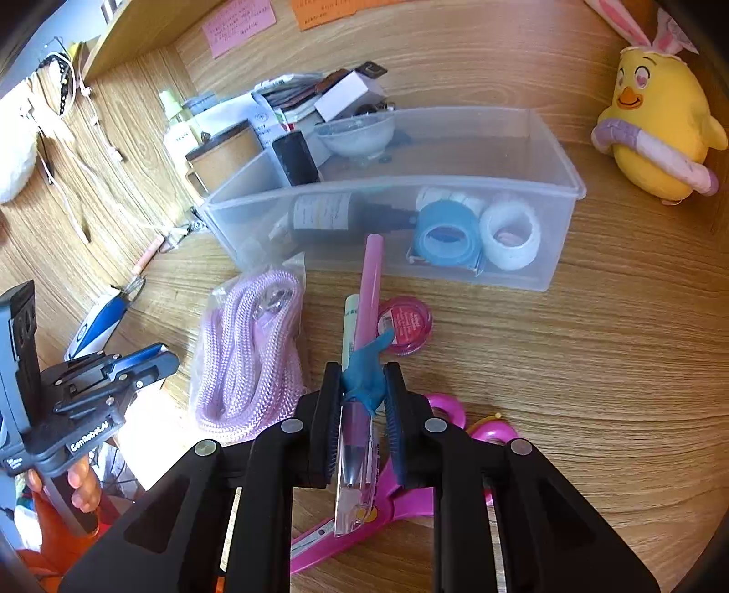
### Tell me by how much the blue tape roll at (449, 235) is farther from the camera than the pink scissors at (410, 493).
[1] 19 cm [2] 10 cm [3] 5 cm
3

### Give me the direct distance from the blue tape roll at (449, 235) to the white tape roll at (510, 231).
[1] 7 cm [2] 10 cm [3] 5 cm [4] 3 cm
4

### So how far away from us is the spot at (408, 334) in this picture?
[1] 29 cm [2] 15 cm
2

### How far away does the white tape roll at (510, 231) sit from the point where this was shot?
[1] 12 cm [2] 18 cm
1

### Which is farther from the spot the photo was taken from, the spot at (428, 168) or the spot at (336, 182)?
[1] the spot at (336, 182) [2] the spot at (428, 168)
2

